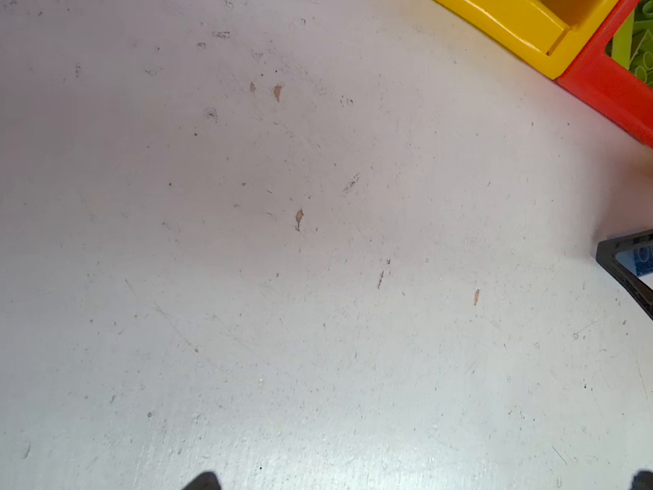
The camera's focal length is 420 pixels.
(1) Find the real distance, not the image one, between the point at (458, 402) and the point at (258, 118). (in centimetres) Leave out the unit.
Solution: 19.6
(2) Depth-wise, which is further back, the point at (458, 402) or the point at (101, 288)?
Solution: point at (458, 402)
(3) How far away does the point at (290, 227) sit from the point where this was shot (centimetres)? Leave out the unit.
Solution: 23.6
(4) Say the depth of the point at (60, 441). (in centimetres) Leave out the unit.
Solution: 21.0
